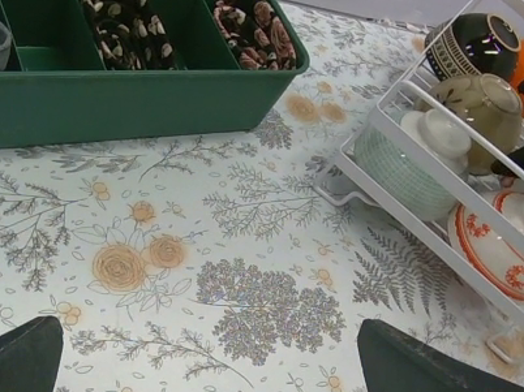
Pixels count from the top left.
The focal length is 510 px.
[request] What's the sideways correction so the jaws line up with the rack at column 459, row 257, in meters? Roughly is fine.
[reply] I need to move sideways to line up with the rack at column 459, row 257, and the move is 0.21 metres to the right.
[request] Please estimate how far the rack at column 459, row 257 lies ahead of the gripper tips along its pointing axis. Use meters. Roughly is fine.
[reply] The forward distance from the fingertips along the gripper's axis to the rack at column 459, row 257 is 0.21 metres.
